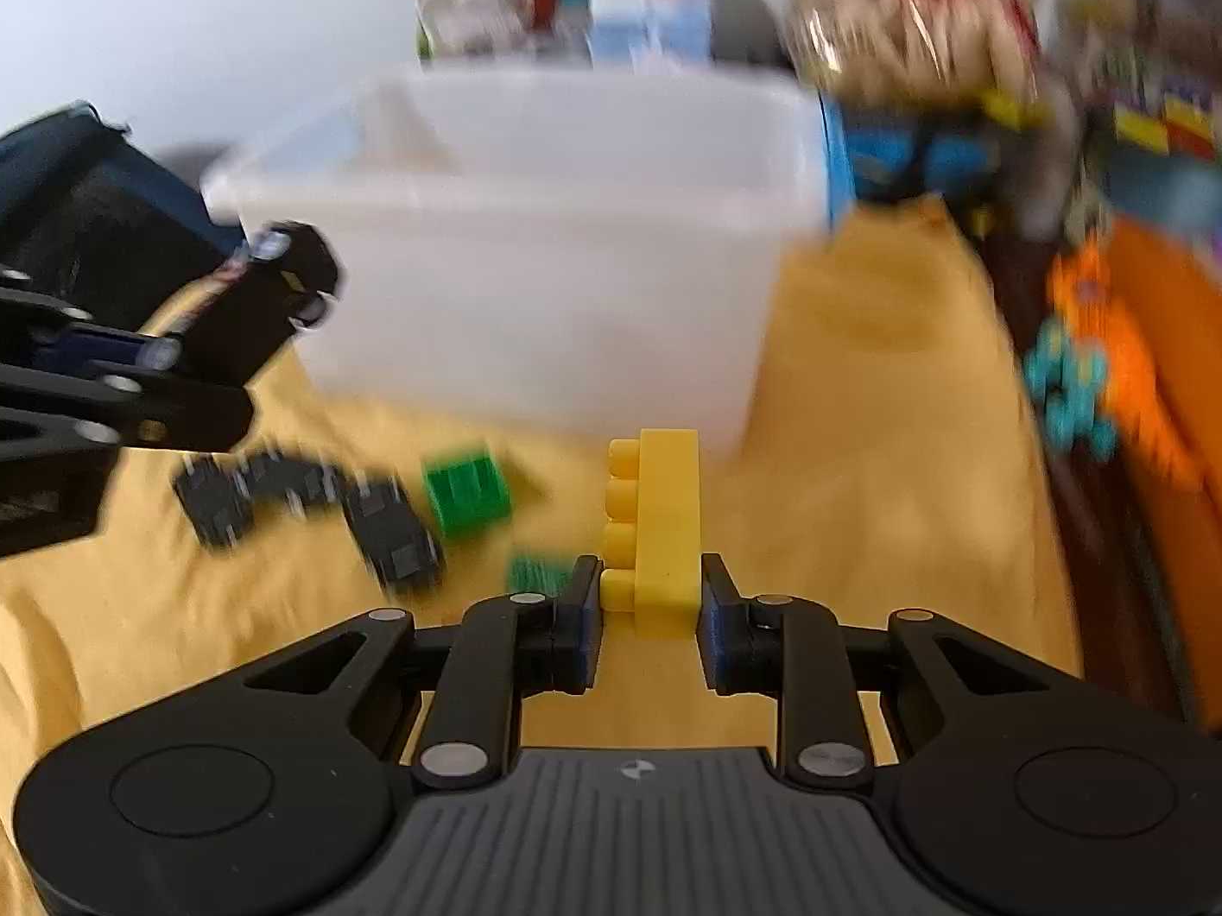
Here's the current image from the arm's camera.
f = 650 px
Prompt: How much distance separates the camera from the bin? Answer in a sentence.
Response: Measured from the camera, the bin is 231 mm away.

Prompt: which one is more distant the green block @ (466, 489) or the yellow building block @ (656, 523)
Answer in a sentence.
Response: Ranking the green block @ (466, 489) and the yellow building block @ (656, 523) by depth, the farther comes out as the green block.

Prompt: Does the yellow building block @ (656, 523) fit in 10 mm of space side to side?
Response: no

